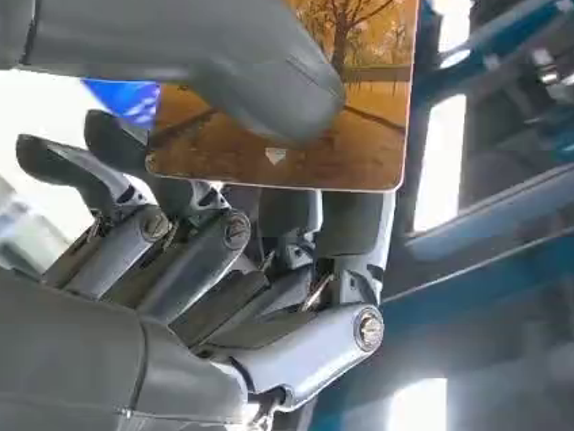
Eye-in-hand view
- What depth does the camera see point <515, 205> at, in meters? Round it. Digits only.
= 2.5
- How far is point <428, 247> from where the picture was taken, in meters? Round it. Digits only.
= 2.9
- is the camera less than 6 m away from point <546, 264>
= yes
